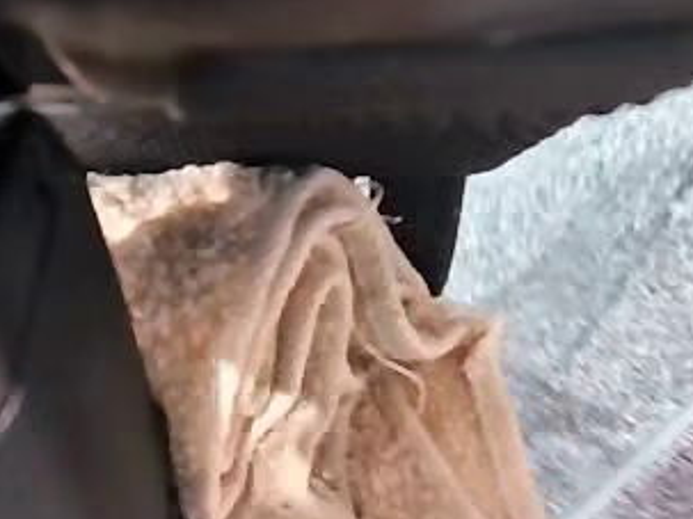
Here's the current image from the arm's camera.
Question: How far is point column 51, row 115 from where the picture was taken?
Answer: 74 mm.

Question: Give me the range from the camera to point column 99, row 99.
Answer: 64 mm.

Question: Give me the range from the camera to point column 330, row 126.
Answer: 77 mm.

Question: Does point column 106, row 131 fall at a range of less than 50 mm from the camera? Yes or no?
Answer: No.

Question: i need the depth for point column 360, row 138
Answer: 77 mm.

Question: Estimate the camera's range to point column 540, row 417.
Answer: 576 mm.

